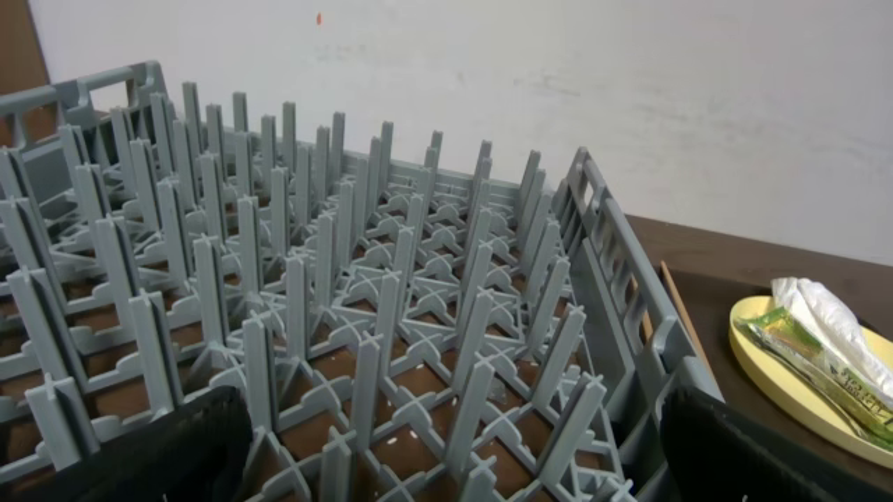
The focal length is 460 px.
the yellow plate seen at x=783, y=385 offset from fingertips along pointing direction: 8.3 inches.
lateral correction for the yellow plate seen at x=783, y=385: Right.
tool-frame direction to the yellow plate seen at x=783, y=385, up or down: Down.
